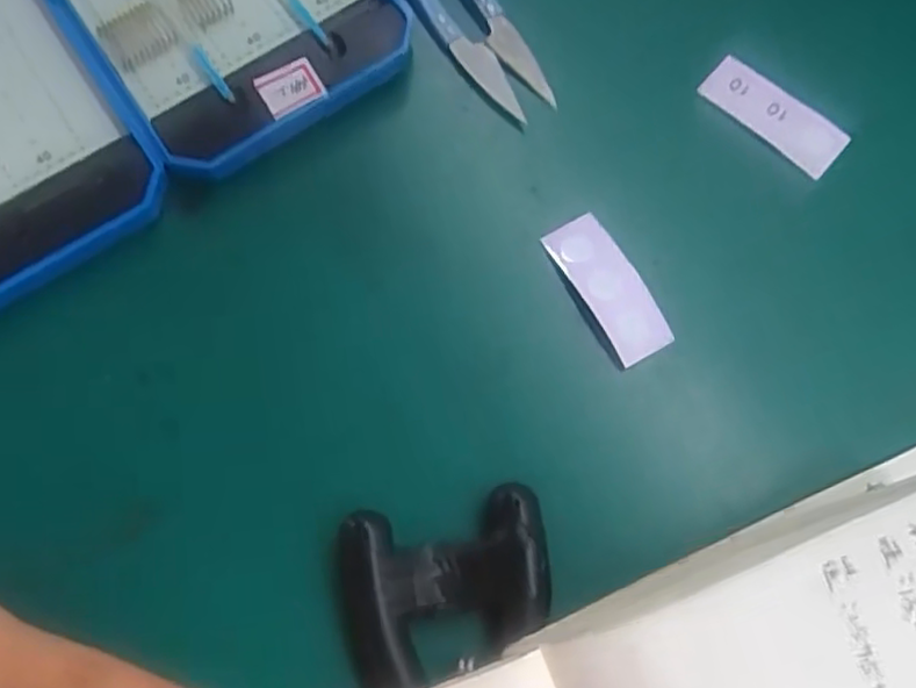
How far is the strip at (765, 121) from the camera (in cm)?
24.3
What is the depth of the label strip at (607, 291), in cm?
22.4
